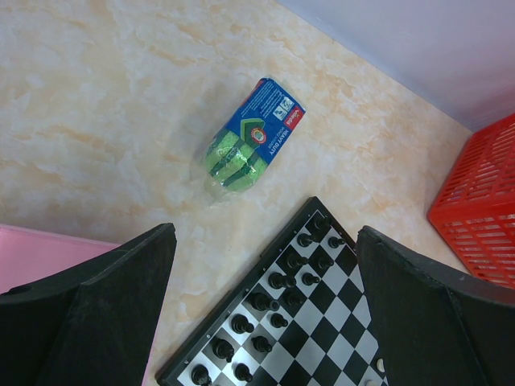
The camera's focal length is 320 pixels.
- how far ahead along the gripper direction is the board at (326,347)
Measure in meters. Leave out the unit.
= 0.022
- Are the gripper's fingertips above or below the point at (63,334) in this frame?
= above
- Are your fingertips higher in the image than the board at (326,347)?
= yes
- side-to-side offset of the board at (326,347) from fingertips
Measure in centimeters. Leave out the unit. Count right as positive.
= +7.9
